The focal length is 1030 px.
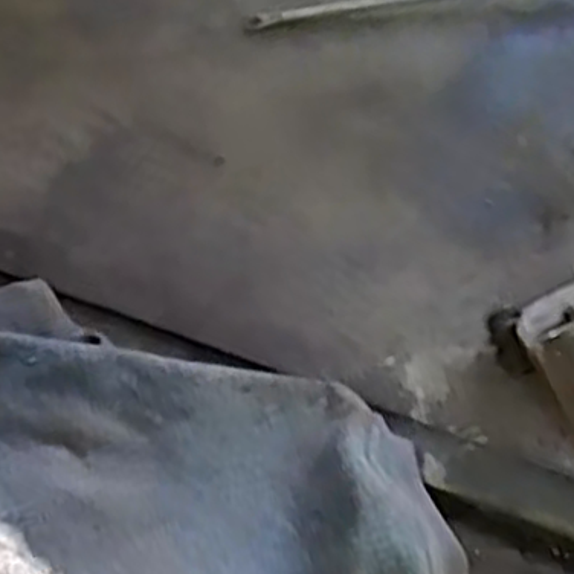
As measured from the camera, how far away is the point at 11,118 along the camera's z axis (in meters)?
0.674

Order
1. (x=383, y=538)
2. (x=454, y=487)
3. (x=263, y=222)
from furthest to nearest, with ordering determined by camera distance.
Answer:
1. (x=263, y=222)
2. (x=454, y=487)
3. (x=383, y=538)

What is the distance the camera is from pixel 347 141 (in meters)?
0.652

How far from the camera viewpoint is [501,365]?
1.889 ft

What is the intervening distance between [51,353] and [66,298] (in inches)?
5.34

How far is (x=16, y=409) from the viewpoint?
47.5 cm

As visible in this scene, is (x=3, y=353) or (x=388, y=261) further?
(x=388, y=261)

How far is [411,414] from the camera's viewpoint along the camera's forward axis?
0.578 m

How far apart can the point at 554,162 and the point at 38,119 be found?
0.328m

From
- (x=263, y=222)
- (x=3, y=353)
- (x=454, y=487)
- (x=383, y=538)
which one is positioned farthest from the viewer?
(x=263, y=222)

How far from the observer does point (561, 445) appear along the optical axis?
56.3 cm

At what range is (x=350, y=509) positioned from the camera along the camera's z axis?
18.06 inches

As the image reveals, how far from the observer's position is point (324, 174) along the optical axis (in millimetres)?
642

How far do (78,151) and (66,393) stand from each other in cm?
22.4

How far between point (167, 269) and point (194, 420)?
153mm

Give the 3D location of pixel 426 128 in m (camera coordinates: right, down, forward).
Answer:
(0.089, -0.100, 0.655)

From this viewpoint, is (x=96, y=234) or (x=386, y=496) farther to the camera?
(x=96, y=234)

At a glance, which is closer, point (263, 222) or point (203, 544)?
point (203, 544)

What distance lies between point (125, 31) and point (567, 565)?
1.439 feet

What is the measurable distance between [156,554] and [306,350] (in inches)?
7.12

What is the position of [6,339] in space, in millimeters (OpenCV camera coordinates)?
(-131, 25, 488)

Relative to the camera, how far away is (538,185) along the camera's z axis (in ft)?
2.089

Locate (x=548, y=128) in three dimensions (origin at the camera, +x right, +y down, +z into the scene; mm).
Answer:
(167, -100, 652)
